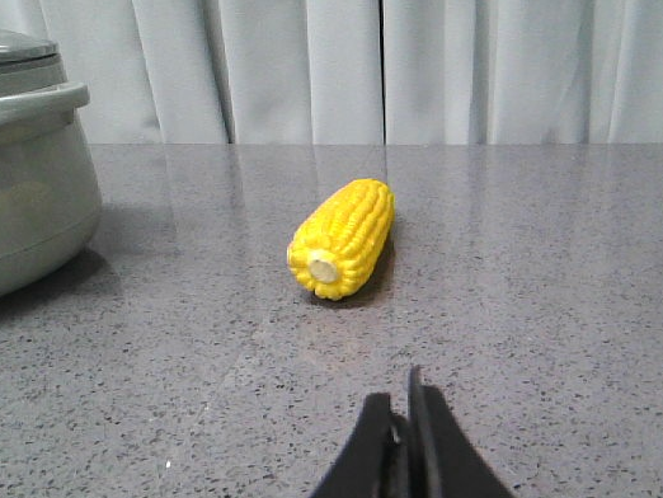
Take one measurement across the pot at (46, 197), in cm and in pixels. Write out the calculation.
Real size ≈ 14.4 cm
Edge pixels: (46, 41), (46, 273)
Size in the image = 273 - 41 = 232 px
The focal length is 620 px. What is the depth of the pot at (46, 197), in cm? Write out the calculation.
Depth = focal length × real size / size in the image = 620 × 14.4 / 232 = 38.5 cm
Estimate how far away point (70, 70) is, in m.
0.78
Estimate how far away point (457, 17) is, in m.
0.71
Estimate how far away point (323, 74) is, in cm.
75.1
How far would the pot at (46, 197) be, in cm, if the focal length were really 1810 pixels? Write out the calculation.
Depth = focal length × real size / size in the image = 1810 × 14.4 / 232 = 112.3 cm
